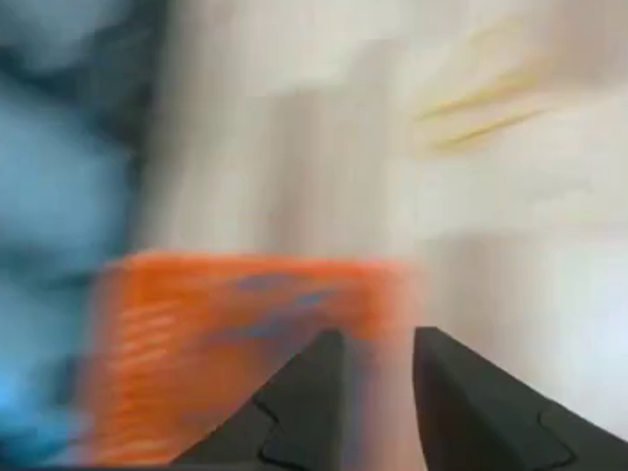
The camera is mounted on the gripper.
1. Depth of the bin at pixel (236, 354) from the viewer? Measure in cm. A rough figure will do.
26 centimeters.
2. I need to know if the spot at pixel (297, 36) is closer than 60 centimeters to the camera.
Yes.
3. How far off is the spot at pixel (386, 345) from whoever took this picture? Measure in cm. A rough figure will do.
26 centimeters.
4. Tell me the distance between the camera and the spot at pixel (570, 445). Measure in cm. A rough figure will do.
6 centimeters.
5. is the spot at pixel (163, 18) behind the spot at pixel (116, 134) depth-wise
Yes.
